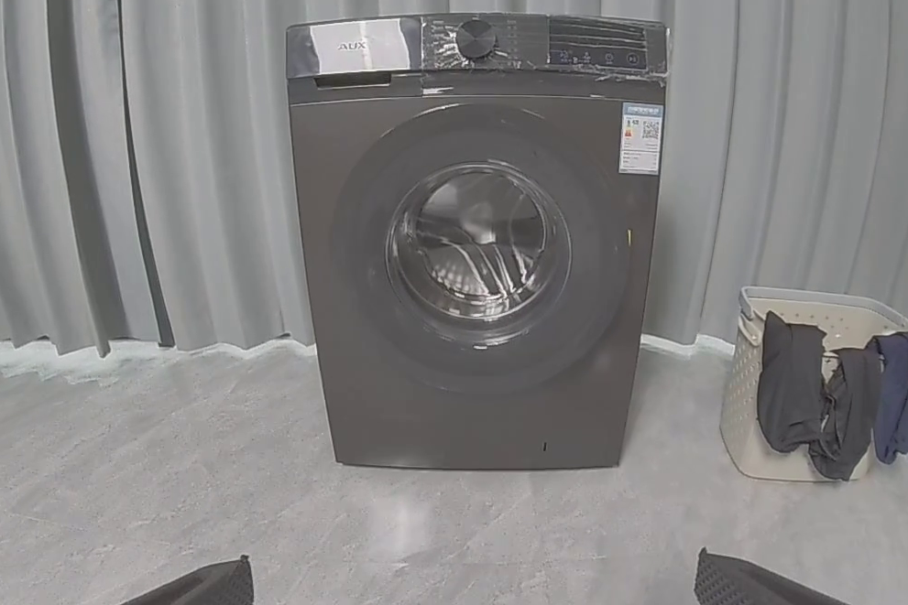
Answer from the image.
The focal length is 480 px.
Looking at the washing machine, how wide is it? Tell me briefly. Looks like 57.8 cm.
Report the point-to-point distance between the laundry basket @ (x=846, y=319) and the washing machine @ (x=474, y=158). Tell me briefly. Straight line: 93.9 cm.
